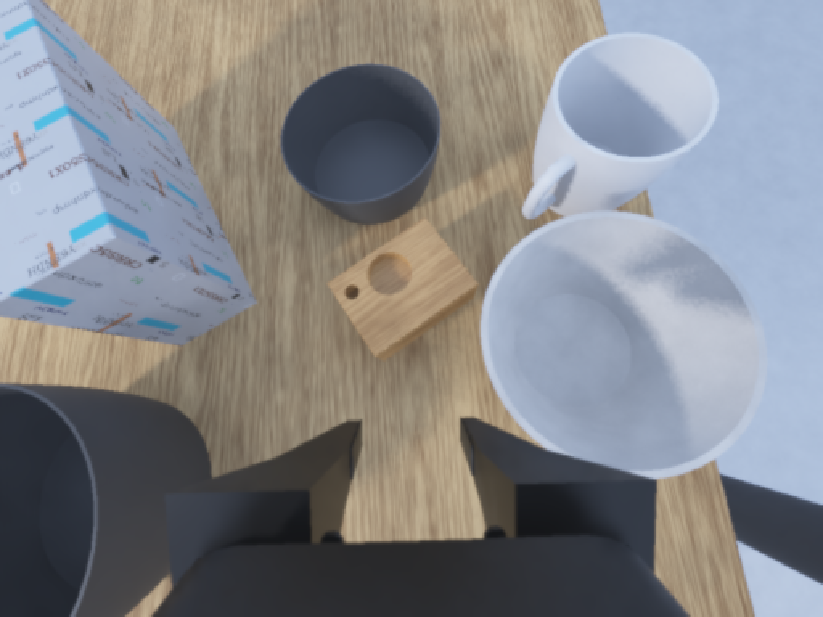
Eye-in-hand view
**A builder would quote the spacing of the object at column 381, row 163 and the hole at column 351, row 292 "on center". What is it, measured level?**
~13 centimeters

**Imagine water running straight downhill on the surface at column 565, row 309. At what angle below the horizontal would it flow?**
~0 degrees

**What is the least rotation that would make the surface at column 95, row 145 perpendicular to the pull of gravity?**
~90 degrees

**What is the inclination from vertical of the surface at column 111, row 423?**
~2 degrees

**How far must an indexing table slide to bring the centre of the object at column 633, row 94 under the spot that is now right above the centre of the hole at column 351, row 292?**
~22 centimeters

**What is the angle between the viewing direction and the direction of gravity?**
~14 degrees

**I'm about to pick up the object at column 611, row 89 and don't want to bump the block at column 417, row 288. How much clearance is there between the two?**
~6 centimeters

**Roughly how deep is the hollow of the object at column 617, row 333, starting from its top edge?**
~7 centimeters

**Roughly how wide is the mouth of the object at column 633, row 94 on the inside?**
~9 centimeters

